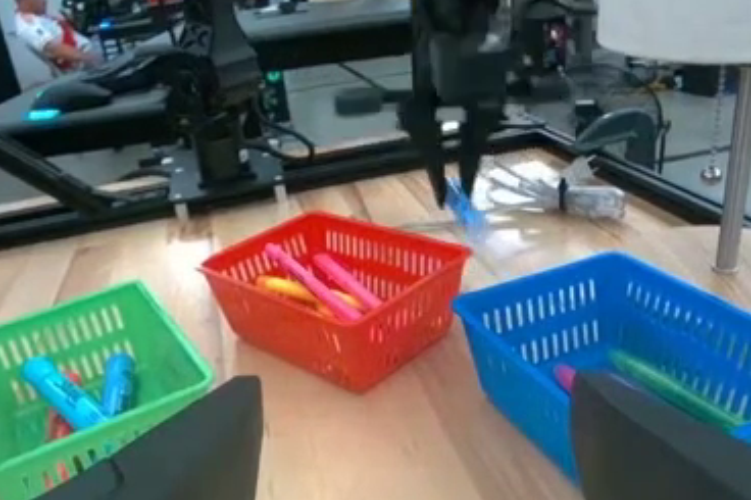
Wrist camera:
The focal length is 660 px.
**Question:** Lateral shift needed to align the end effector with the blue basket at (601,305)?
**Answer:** 5.2 inches right

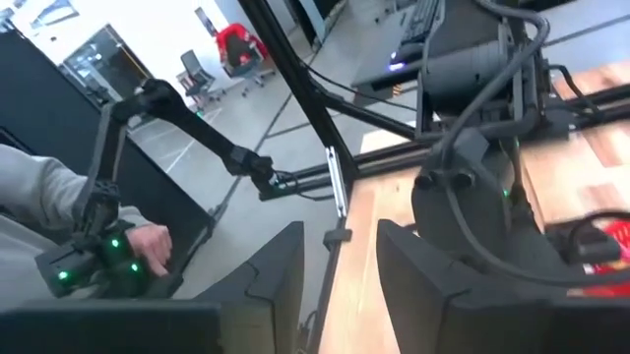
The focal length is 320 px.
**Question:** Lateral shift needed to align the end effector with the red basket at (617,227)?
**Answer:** 13.4 inches right

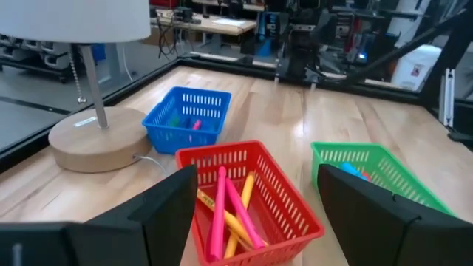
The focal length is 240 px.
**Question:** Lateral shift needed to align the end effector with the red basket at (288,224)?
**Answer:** 1.7 inches right

